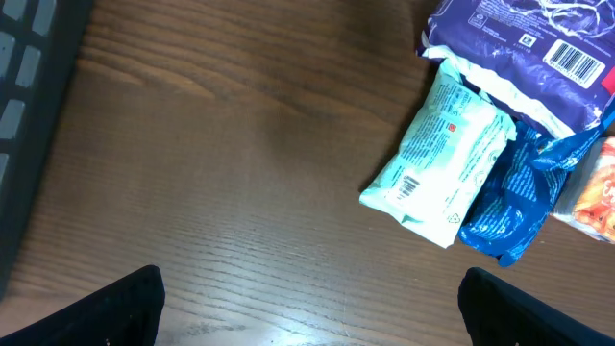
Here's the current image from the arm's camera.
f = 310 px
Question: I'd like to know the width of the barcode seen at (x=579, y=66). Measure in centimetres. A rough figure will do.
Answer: The real-world width of the barcode seen at (x=579, y=66) is close to 2 centimetres.

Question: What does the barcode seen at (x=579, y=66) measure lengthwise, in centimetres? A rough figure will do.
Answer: At its longest, the barcode seen at (x=579, y=66) measures roughly 4 centimetres.

